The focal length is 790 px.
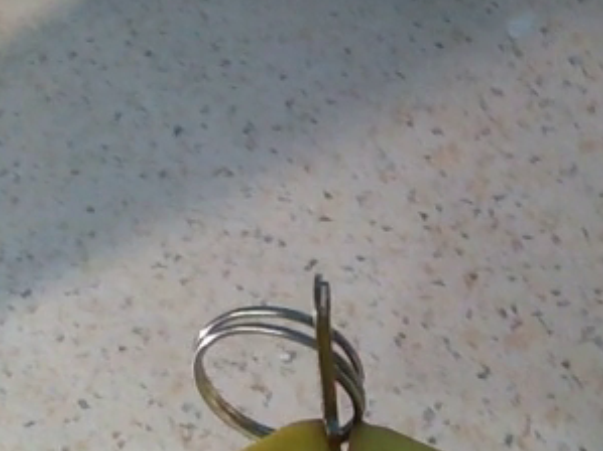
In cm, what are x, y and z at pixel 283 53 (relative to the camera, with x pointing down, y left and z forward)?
(-5.8, 0.6, 26.3)

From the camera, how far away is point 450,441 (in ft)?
0.649

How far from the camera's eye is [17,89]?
0.308m

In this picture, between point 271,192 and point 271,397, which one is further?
point 271,192

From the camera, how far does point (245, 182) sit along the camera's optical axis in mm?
250

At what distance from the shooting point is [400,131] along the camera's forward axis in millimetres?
234

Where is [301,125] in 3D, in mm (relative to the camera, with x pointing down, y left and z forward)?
(-32, 0, 249)

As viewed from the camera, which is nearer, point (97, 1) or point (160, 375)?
point (160, 375)

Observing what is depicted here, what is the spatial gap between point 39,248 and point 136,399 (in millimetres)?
70

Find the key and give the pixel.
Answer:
(325, 369)

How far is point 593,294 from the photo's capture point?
19.6 centimetres

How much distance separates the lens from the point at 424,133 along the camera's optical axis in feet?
0.758

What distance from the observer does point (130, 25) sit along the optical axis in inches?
11.70

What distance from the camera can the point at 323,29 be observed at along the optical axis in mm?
260

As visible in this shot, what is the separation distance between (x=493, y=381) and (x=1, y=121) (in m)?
0.210

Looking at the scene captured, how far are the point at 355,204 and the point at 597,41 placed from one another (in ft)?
0.275

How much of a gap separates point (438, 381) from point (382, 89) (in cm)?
9.1

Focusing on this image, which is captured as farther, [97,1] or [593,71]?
[97,1]
